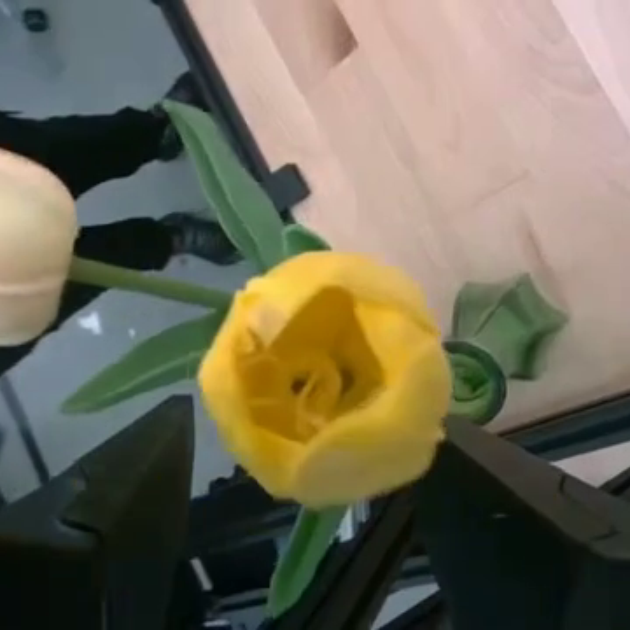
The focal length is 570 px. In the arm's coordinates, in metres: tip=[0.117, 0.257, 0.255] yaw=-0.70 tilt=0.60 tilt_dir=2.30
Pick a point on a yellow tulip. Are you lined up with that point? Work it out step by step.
Yellow tulip: at (324, 378)
Going straight down, the gripper lands at: (530, 245)
Gap right in the image ≈ 0.019 m (measured in the arm's xy plane; from this camera angle, the point appears left of the landing spot)
Gap up in the image ≈ 0.021 m (measured in the arm's xy plane; from this camera angle, the point appears below the landing spot)
Image right, in the arm's axes = (cos(yaw), sin(yaw)) = (cos(-0.70), sin(-0.70)) = (0.765, -0.644)
Image up, in the arm's axes = (-sin(yaw), cos(yaw)) = (0.644, 0.765)
Move = gap right · image right + gap up · image up = 0.019 · (0.765, -0.644) + 0.021 · (0.644, 0.765) = (0.028, 0.004) m
New position = tip + move = (0.117, 0.257) + (0.028, 0.004) = (0.145, 0.261) m
Distance to move = √(0.028² + 0.004²) = 0.028 m
Lined up (within 0.02 m)? 0.028 ≥ 0.02, so no
